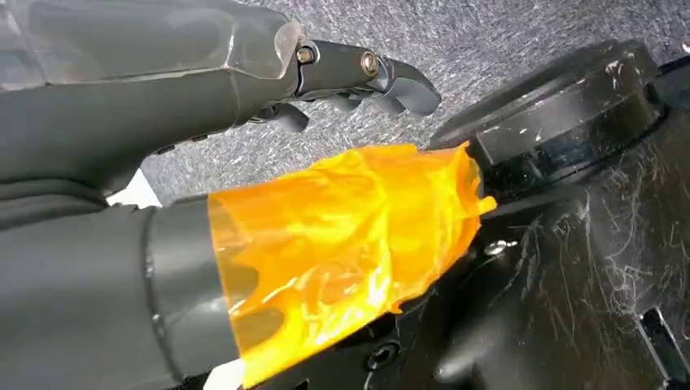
Question: For this image, determine the depth of the point at (x=573, y=262). A rough figure will do. Tell me briefly.
Answer: 127mm from the camera.

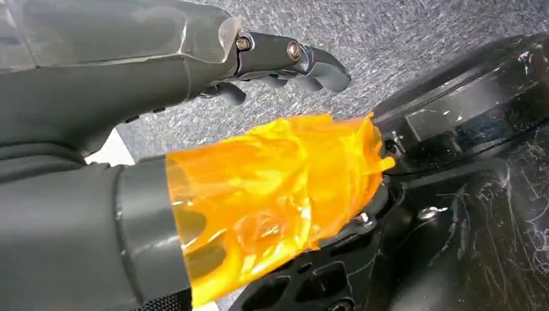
Question: For this image, determine the depth of the point at (x=478, y=140). A rough figure will do. Tell me briefly.
Answer: 138mm from the camera.

